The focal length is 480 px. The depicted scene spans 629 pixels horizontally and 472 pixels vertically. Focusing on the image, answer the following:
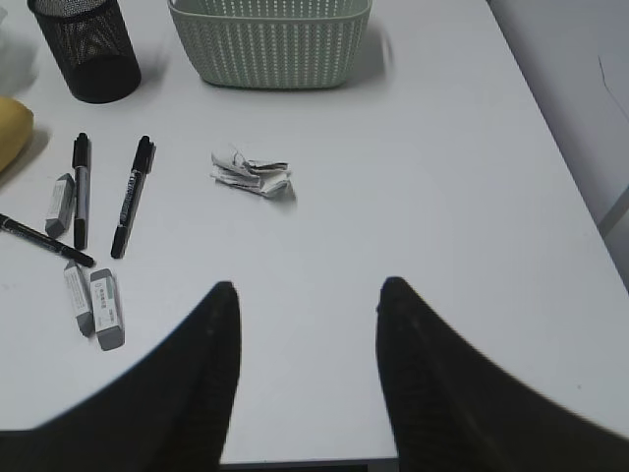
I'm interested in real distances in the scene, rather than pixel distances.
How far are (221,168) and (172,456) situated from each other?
0.384m

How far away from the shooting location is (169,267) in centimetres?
37.4

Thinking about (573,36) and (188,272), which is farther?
(573,36)

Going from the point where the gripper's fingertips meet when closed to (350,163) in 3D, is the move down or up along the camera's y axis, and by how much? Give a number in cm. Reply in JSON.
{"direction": "up", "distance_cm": 7.5}

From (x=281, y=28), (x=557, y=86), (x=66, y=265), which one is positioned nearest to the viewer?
(x=66, y=265)

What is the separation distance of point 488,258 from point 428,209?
6.3 cm

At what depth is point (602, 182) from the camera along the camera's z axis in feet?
1.396

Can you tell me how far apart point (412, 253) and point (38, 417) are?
0.920 ft

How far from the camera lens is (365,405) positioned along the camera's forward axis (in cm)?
31.2

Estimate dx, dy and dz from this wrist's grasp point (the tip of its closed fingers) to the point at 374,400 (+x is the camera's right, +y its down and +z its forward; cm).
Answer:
(3.9, 9.3, 19.3)

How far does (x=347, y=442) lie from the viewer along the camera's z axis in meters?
0.299

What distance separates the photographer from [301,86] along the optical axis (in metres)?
0.500

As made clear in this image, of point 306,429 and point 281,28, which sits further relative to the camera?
point 281,28

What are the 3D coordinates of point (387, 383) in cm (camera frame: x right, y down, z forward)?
(1.6, 3.8, 11.0)

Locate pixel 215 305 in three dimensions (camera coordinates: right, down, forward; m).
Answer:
(-0.021, 0.018, 0.102)

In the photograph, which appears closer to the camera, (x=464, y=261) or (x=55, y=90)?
(x=464, y=261)

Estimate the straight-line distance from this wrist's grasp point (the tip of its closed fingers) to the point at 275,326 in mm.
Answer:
231

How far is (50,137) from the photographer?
1.515 feet

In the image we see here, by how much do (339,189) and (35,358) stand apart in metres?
0.260

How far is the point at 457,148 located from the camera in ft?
1.486

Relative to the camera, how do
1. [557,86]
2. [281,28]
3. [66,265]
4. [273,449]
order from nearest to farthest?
[273,449]
[66,265]
[281,28]
[557,86]

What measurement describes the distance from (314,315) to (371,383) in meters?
0.063

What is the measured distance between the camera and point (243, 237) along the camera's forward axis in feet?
1.285

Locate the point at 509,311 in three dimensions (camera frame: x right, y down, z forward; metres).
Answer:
(0.140, 0.068, 0.352)

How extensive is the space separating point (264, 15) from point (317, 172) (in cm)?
24.0

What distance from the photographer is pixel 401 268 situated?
1.225 ft

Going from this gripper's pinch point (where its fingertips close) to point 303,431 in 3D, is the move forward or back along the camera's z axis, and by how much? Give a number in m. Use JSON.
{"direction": "forward", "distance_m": 0.181}
